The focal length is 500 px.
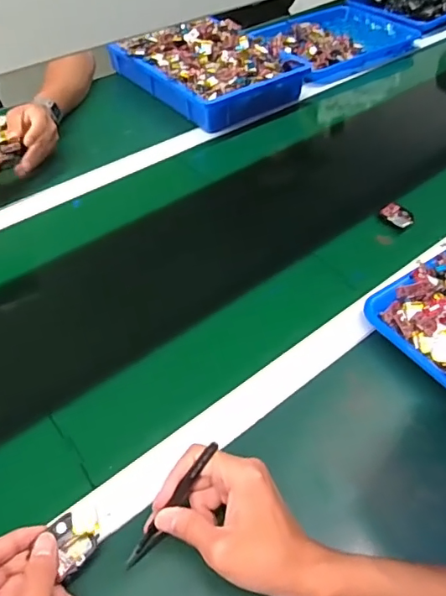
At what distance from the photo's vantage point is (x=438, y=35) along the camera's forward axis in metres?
1.152

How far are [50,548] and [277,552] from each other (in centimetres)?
17.0

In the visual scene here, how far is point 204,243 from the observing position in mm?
1200

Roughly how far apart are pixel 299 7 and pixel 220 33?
74.9cm

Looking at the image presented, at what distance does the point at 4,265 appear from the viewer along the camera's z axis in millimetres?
686

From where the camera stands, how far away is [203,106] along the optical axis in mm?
804

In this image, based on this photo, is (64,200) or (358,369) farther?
(64,200)

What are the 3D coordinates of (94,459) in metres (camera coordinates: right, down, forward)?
(-0.122, 0.153, 0.474)

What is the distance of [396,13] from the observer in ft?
3.742

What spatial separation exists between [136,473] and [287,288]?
0.900ft

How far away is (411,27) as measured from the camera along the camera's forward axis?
108.2cm

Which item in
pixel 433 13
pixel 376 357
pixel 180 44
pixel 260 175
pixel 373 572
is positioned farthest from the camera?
pixel 260 175

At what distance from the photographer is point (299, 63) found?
0.884 metres

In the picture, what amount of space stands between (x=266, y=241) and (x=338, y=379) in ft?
2.384

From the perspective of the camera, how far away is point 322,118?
1.499 metres

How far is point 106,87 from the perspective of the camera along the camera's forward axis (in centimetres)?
96.7

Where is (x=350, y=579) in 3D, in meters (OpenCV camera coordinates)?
(0.090, 0.199, 0.353)

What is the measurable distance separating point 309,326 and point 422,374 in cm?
14.5

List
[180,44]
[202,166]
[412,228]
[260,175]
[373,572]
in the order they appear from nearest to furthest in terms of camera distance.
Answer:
[373,572], [412,228], [202,166], [180,44], [260,175]

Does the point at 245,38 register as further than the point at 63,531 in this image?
Yes

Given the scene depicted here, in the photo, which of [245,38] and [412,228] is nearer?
[412,228]

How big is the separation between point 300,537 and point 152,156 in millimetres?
605

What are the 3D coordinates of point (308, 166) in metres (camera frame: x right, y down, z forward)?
(0.237, -0.366, 1.375)
